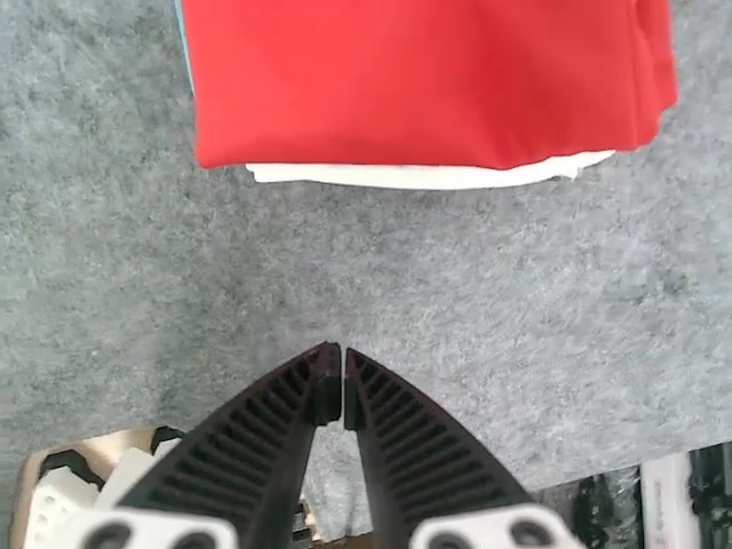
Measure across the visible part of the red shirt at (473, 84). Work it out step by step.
Actual size ≈ 13.6 cm
Edge pixels: (193, 84), (675, 84)
Size in pixels = 675 - 193 = 482 px
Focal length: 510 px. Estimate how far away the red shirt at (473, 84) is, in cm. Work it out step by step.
Distance from the camera = focal length · actual size / size in pixels = 510 · 13.6 / 482 = 14.4 cm
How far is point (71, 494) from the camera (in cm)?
24.6
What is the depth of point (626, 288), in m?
0.261
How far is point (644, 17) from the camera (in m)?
0.134
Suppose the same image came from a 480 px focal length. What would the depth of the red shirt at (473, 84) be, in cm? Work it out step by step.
Distance from the camera = focal length · actual size / size in pixels = 480 · 13.6 / 482 = 13.5 cm
